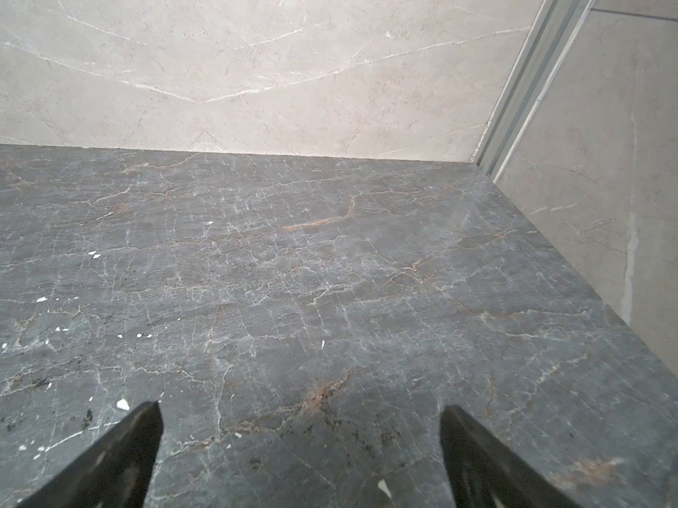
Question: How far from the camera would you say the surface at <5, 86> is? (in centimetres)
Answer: I'd say 33.7cm.

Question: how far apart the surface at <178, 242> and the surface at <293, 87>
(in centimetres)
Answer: About 25.9cm apart.

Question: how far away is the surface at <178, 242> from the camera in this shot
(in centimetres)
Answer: Approximately 26.7cm.

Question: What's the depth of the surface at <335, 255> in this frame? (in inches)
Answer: Approximately 11.3in.

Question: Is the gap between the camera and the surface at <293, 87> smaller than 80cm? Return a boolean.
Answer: True

